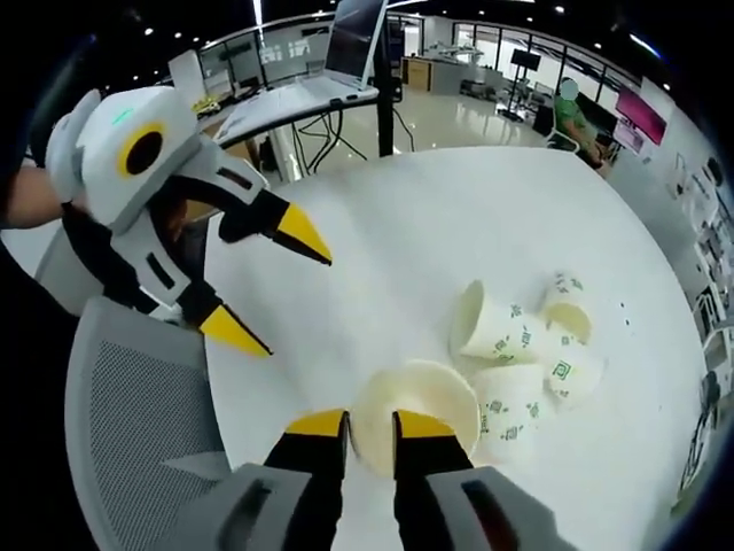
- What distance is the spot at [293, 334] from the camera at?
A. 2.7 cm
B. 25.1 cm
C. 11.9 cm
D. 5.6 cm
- B
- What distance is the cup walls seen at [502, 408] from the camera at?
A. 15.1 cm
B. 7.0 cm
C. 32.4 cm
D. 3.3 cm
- A
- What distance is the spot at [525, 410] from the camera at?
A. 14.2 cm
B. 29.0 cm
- A
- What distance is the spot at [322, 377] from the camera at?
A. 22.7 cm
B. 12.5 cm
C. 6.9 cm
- A
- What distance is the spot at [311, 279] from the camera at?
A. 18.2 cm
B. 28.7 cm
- B
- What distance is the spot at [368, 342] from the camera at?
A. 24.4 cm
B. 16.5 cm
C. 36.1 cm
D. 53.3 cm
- A
